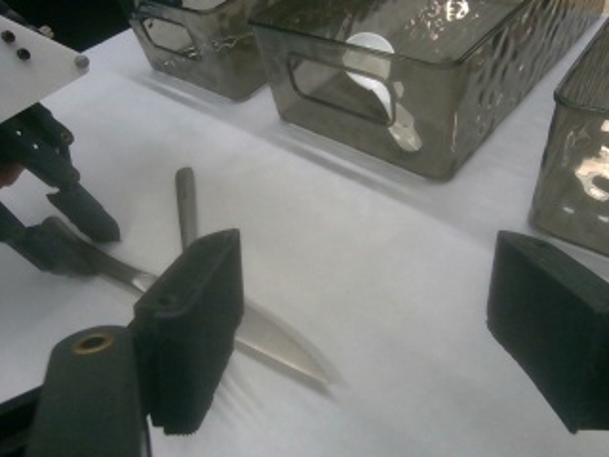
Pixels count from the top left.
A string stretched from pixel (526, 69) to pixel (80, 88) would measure 0.416 m.
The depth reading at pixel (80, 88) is 0.438 m.
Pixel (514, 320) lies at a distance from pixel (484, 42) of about 0.166 m.
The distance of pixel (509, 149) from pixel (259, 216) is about 0.163 m.
